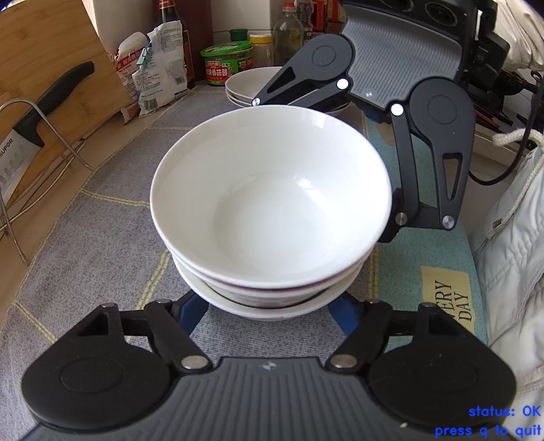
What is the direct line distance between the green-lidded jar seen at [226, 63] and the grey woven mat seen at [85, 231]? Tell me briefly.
They're about 38 cm apart.
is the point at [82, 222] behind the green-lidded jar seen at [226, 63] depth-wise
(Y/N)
N
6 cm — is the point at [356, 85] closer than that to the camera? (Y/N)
N
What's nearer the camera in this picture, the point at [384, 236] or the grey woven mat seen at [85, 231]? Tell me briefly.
It looks like the point at [384, 236] is nearer.
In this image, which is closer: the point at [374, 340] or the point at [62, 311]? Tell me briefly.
The point at [374, 340] is closest.
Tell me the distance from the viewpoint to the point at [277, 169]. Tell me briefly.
Around 15 cm.
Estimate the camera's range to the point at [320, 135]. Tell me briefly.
It's roughly 13 cm from the lens.
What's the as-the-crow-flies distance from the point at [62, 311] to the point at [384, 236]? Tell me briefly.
Approximately 25 cm.
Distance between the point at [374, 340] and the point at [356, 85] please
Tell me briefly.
About 14 cm, straight-line.
